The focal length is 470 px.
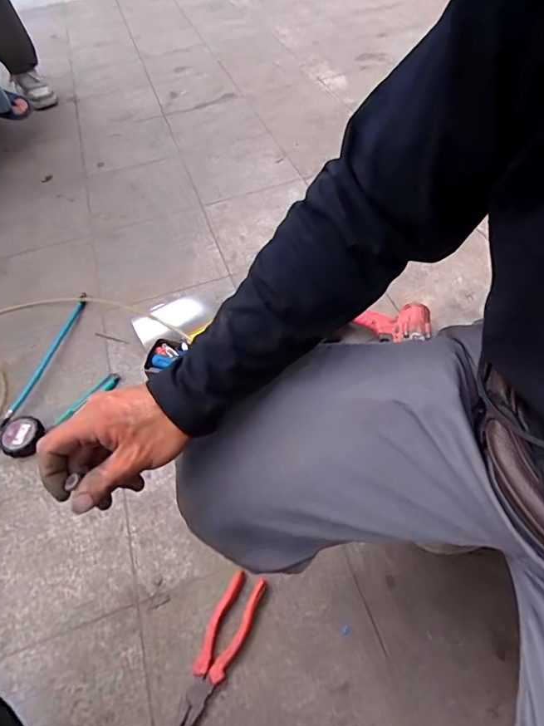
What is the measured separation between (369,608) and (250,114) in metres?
1.54

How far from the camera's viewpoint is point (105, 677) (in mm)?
665

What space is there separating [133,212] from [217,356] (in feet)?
3.28

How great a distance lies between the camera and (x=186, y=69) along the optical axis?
1.81 meters

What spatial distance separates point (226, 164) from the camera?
4.560 feet

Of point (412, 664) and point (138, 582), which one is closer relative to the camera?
point (412, 664)

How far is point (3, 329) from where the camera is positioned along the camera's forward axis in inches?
40.63

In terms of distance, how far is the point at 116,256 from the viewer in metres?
1.15

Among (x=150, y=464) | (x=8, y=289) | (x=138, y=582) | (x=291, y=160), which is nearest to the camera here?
(x=150, y=464)

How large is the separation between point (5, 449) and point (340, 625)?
612mm

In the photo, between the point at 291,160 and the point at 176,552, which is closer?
the point at 176,552

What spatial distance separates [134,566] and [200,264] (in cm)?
66.0

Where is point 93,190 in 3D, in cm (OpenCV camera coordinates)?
(-51.9, -50.6, 132.7)

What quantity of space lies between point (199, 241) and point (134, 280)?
0.20 metres

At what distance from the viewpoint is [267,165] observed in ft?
4.46

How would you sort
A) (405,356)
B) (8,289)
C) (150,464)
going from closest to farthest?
(150,464) → (405,356) → (8,289)

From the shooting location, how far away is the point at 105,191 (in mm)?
1323

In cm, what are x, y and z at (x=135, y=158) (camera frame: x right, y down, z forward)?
(-43.4, -65.8, 144.2)

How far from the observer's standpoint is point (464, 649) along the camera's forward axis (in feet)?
2.13

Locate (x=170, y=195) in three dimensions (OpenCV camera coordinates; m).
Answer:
(-0.286, -0.477, 1.289)

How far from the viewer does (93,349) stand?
994 mm

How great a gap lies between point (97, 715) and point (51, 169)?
1.35 meters

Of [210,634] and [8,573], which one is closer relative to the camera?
[210,634]
